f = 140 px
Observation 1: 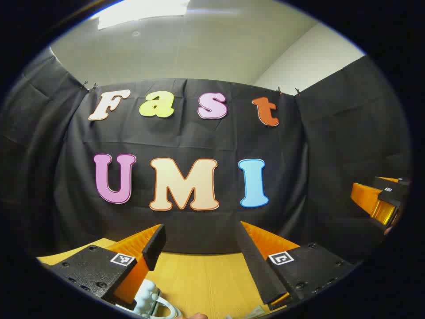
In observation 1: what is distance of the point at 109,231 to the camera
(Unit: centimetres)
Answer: Around 56.7 centimetres.
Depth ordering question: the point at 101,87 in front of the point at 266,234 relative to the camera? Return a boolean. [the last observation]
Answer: false
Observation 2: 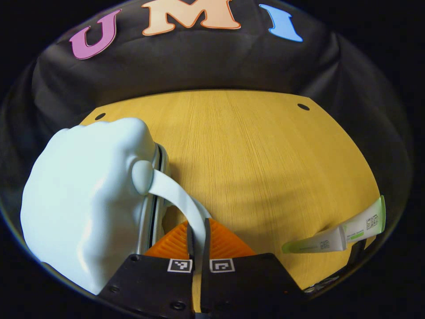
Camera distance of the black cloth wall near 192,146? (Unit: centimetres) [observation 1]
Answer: It's 73.5 centimetres away.
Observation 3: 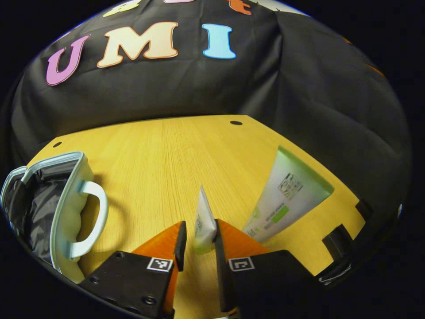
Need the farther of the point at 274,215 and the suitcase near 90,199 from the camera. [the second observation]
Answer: It's the point at 274,215.
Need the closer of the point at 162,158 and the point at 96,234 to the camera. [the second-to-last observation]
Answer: The point at 96,234 sits closer.
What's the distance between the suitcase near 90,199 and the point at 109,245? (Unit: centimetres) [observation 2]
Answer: That's roughly 5.0 centimetres.
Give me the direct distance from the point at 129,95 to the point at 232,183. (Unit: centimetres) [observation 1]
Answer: Straight line: 91.3 centimetres.
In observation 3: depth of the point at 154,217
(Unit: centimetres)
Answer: That's 18.4 centimetres.
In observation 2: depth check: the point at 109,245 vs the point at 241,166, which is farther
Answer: That's the point at 241,166.
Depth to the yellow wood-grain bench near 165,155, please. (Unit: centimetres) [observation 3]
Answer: About 33.4 centimetres from the camera.
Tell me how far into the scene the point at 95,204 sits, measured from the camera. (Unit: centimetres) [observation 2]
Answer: The camera is 8.4 centimetres from the point at 95,204.
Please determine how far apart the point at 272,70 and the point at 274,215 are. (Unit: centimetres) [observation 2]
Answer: Estimated: 57.6 centimetres.
